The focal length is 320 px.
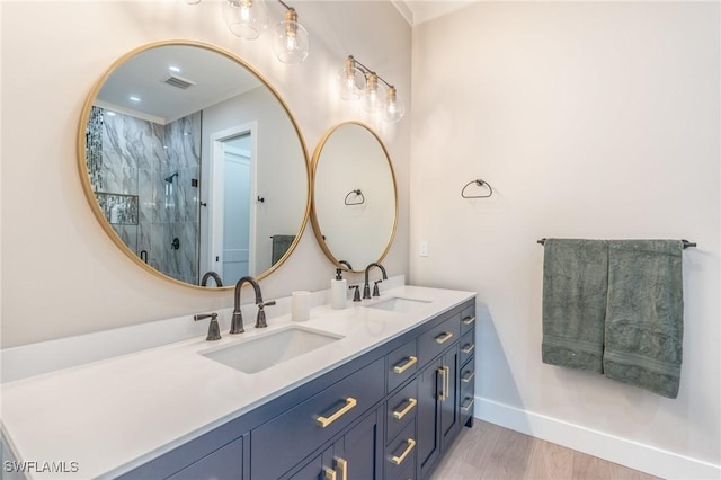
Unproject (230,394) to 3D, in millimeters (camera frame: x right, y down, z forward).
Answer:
(-290, 345, 723)

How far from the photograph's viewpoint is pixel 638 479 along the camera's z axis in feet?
5.41

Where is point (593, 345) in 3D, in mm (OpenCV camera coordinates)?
(1248, 565, 1739)

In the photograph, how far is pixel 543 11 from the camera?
6.55 feet

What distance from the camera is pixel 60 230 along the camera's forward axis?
2.85ft

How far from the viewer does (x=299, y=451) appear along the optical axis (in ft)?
2.65

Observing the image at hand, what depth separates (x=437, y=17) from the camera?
2.40 meters

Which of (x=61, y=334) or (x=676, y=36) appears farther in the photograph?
(x=676, y=36)

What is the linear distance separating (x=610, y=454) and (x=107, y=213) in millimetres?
2586

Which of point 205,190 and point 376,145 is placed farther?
point 376,145

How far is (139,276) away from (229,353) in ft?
1.23

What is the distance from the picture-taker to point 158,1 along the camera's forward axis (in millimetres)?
1053

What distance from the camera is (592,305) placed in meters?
1.76

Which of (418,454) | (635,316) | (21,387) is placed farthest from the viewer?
(635,316)

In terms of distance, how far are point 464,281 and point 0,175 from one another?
2209 millimetres

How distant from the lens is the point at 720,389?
155 centimetres

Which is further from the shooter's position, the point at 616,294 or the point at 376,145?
the point at 376,145

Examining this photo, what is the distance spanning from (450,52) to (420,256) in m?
1.50

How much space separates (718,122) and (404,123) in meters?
1.67

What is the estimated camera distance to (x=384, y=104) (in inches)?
82.4

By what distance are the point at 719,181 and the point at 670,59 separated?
67cm

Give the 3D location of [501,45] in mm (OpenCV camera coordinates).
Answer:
(933, -1282, 2139)

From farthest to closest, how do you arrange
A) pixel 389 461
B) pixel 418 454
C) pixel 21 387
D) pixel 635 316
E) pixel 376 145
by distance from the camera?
pixel 376 145 > pixel 635 316 > pixel 418 454 > pixel 389 461 > pixel 21 387
